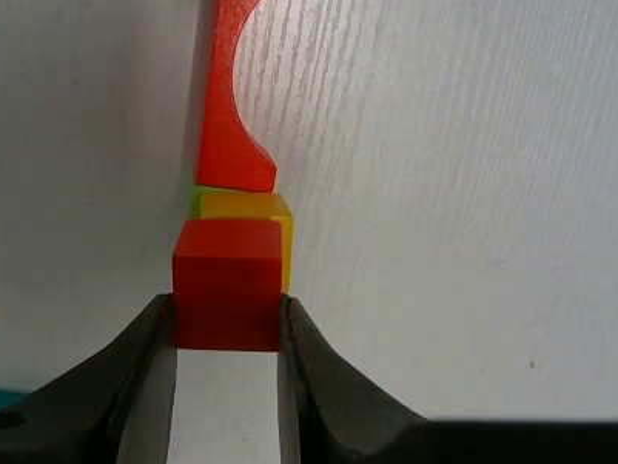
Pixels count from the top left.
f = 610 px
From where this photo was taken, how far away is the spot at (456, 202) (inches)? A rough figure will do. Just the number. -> 9
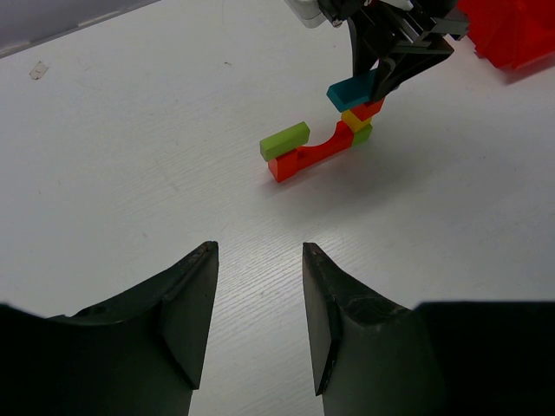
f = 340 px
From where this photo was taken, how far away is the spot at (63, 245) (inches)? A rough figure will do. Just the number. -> 15
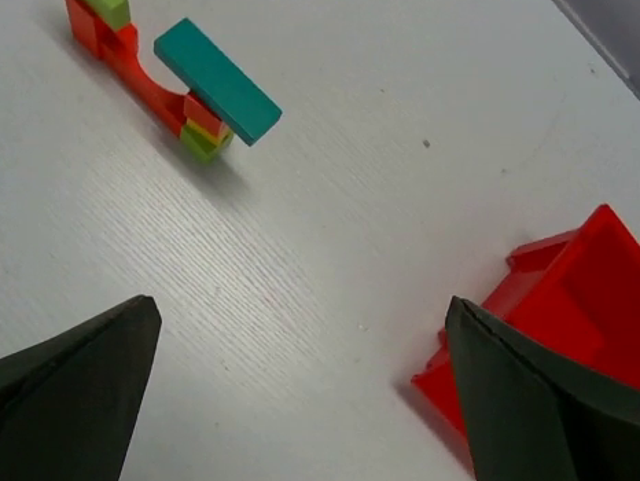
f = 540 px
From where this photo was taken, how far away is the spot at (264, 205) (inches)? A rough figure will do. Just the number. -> 15
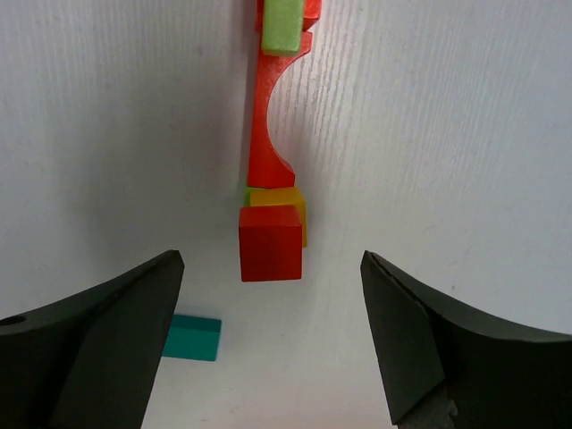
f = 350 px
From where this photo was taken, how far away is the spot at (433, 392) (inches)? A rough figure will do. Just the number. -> 3
